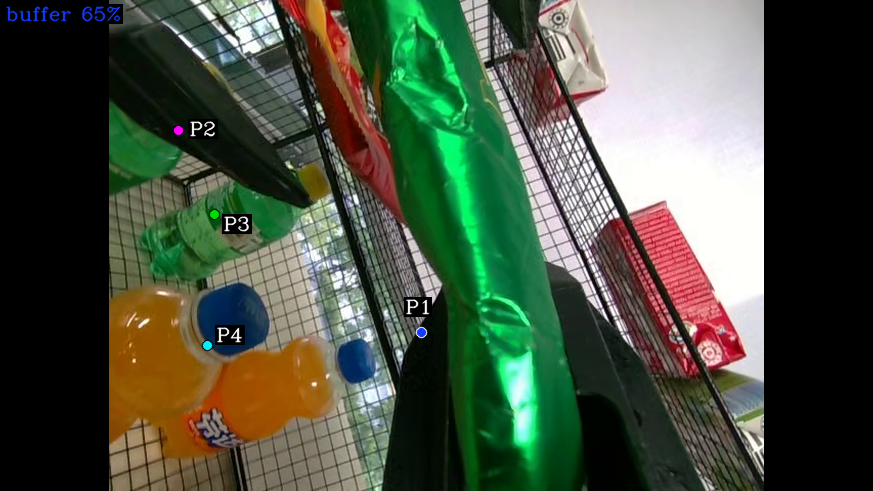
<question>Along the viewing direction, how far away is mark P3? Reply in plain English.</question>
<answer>About 13.3 inches.</answer>
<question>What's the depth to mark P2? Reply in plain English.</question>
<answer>About 4.0 inches from the camera.</answer>
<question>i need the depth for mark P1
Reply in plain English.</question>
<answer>It's 2.9 inches away.</answer>
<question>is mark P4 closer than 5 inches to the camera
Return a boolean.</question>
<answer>false</answer>
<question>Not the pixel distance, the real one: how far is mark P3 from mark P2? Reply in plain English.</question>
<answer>approx 10.4 inches</answer>
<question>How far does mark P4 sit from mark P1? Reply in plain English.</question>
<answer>approx 6.3 inches</answer>
